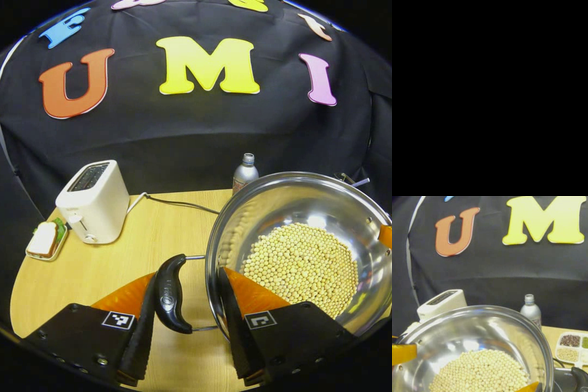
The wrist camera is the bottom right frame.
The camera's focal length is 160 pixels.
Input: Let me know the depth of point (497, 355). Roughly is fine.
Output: Around 25cm.
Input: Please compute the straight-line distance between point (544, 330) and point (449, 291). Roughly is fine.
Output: Around 53cm.
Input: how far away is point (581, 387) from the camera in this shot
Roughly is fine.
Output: Around 9cm.
